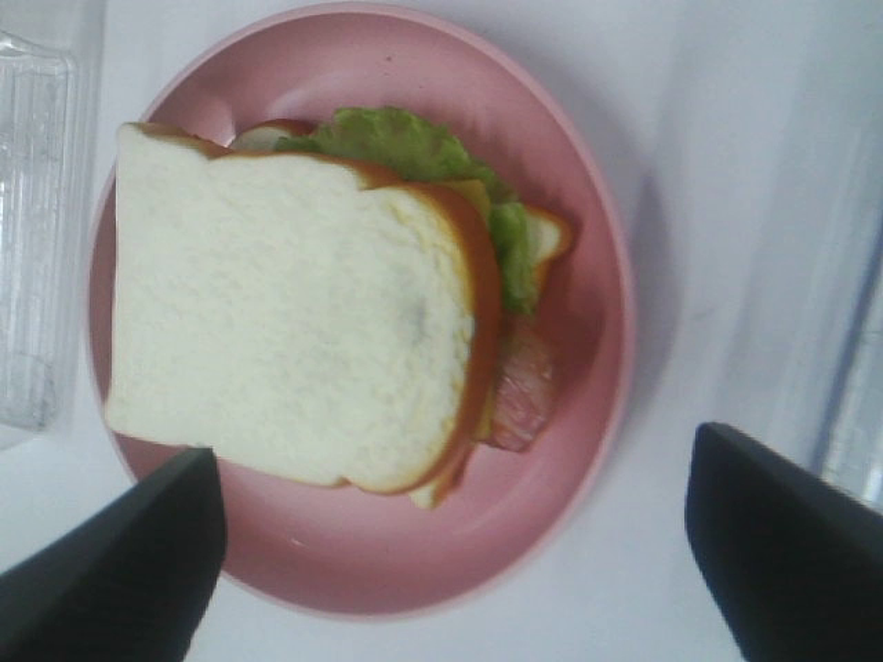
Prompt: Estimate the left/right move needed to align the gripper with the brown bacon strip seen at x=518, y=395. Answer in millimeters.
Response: Right 25 mm

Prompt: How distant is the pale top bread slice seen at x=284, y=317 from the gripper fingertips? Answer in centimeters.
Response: About 10.3 cm

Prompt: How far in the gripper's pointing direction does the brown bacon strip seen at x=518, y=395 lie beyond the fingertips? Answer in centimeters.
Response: About 8.2 cm

